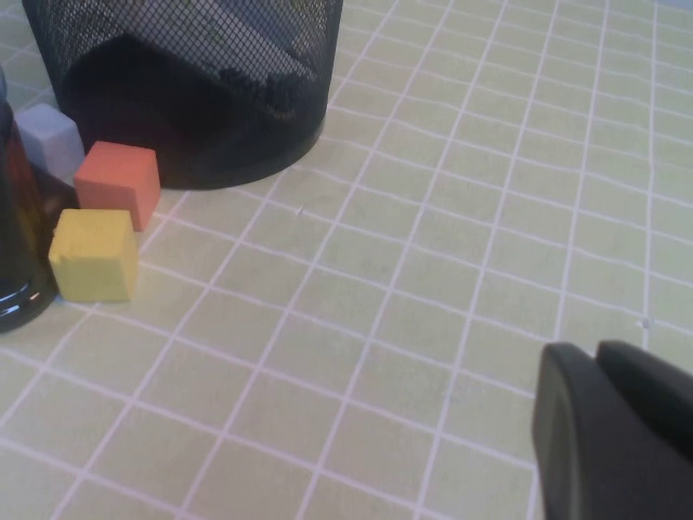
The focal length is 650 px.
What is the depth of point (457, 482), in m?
0.32
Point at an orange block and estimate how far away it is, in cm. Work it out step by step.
Location: (117, 184)
Opposite edges: (82, 163), (159, 197)
Apparent size = √((159 - 82)² + (197 - 163)²) = 84 px
Actual size ≈ 5.1 cm
Depth = focal length × actual size / apparent size = 650 × 5.1 / 84 = 39.5 cm
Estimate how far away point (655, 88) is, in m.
0.59
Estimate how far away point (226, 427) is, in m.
0.32
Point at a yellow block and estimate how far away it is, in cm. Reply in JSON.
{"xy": [94, 254], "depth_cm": 34.2}
